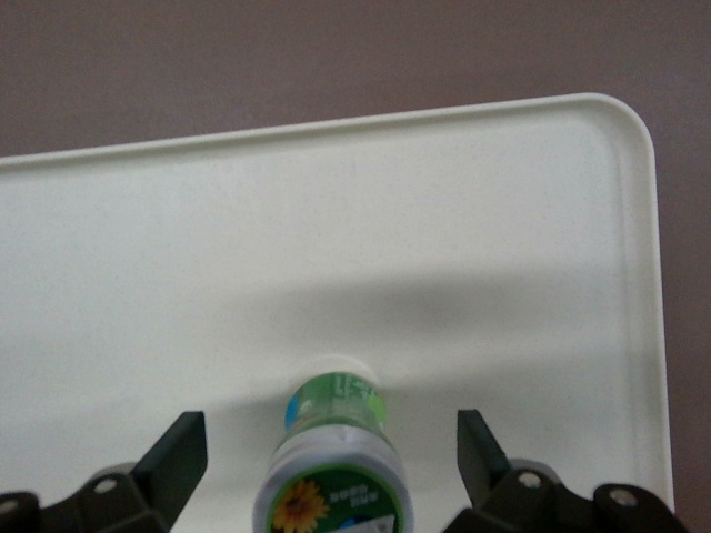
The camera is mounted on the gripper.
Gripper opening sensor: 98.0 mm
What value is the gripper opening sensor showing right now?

The gripper opening sensor reads 98.0 mm.

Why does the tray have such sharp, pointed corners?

The tray corner in view isn't sharp or pointed; it is rounded.

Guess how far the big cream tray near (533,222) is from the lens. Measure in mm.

223

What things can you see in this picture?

A tray, a labelled container, two black gripper fingers and a brownish surface

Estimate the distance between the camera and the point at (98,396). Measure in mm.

219

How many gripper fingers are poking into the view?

Two gripper fingers are visible, one on each side.

